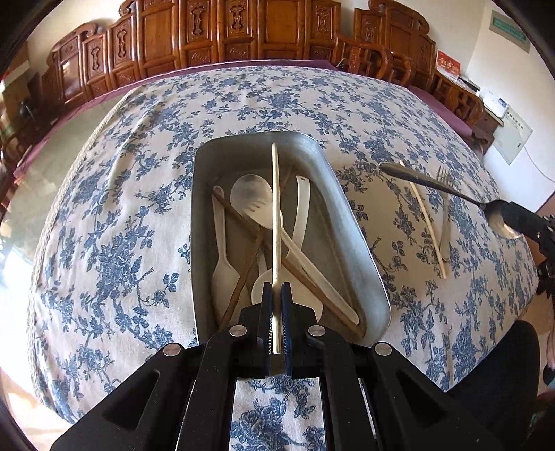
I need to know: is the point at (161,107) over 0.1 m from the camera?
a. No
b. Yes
b.
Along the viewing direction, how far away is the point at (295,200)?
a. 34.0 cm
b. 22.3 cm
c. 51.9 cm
b.
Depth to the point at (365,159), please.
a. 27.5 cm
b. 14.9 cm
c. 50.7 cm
a.
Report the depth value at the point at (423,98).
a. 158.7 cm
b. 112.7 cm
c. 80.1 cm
c.
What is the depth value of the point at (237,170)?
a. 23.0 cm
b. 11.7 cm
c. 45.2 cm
a.
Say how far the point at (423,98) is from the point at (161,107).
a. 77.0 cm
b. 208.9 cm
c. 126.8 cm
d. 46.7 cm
c.
